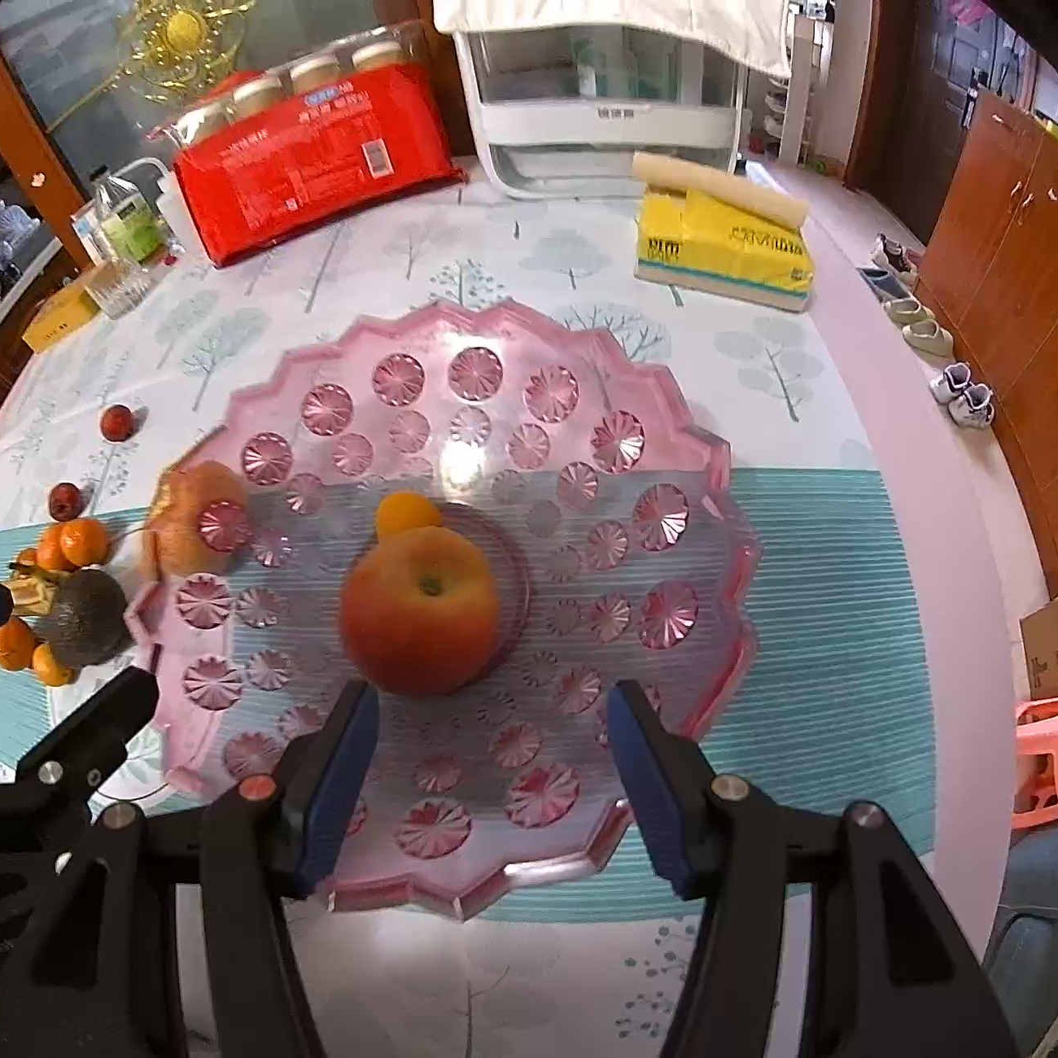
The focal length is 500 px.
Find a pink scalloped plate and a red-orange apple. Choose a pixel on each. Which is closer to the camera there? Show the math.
Pink scalloped plate: at (569, 456), depth ≈ 23.9 cm
Red-orange apple: at (419, 604), depth ≈ 17.7 cm
Comparison: 17.7 < 23.9
Closer: red-orange apple
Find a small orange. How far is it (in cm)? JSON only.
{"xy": [85, 541], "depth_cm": 27.2}
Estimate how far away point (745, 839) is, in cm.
6.3
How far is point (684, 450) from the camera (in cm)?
19.5
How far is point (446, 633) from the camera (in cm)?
17.9
